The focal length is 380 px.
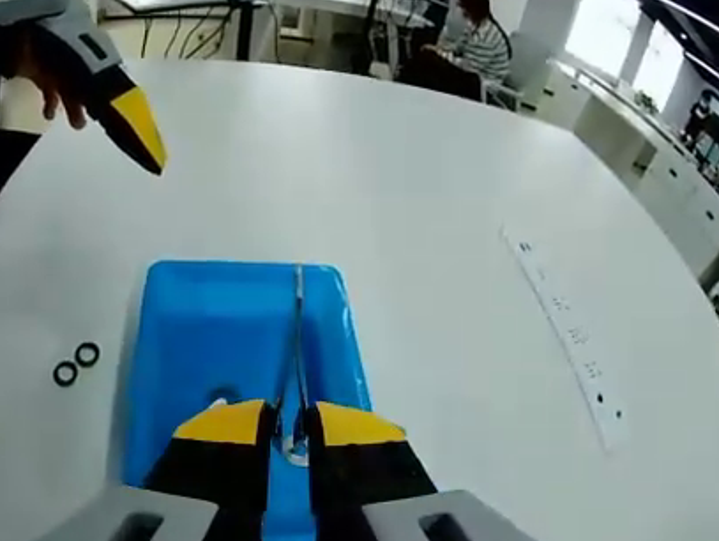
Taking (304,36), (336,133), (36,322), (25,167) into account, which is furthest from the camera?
(304,36)

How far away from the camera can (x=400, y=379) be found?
0.264m

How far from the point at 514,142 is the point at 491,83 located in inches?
57.14

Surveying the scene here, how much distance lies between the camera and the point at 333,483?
2.83 inches

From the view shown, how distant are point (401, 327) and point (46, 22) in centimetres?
32.9

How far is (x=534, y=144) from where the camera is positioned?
0.714 meters

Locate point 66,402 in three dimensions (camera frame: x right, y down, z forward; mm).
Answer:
(-178, 90, 171)

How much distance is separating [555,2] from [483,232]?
14.059 ft

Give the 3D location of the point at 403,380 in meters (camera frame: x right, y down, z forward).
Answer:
(0.034, 0.080, 0.265)

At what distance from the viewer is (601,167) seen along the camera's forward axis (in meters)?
0.801

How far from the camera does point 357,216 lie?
14.73 inches

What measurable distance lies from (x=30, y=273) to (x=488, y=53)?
7.268 ft

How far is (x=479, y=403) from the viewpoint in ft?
0.876

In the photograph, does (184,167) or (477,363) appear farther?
(184,167)

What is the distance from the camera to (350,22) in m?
2.294

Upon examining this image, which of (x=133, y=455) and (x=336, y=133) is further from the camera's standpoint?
(x=336, y=133)

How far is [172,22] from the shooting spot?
116.90 inches
